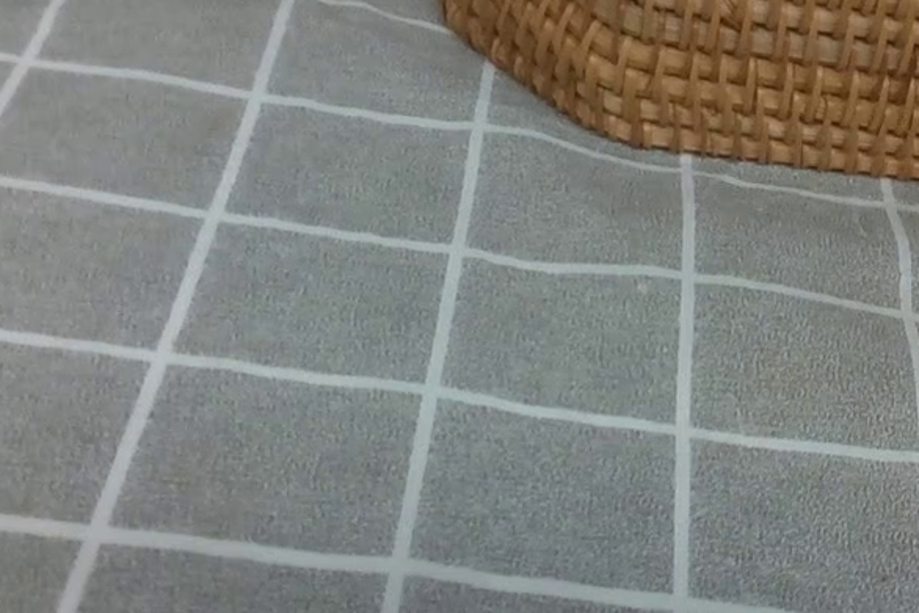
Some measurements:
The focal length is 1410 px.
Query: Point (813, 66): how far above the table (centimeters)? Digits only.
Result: 2.8
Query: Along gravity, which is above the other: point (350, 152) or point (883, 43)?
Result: point (883, 43)
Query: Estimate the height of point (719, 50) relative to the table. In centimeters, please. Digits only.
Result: 2.9
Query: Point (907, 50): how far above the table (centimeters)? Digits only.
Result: 3.5
